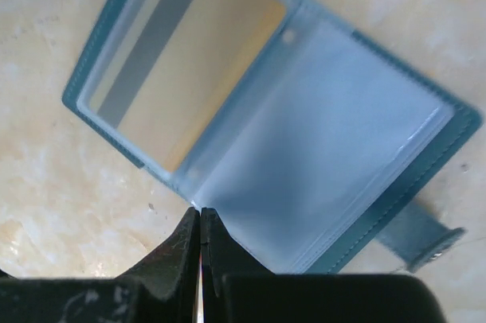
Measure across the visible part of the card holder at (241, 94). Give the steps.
True span ≈ 16.0 cm
Edge pixels: (104, 7), (400, 209)
Span in the image = √((400 − 104)² + (209 − 7)²) = 358 px
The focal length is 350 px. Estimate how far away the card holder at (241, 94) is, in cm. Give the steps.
Depth = focal length × true span / span in the image = 350 × 16.0 / 358 = 15.6 cm
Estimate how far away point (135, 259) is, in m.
0.188
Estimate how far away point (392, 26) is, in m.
0.131
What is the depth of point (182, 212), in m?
0.173
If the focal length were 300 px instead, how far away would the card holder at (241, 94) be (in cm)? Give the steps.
Depth = focal length × true span / span in the image = 300 × 16.0 / 358 = 13.4 cm
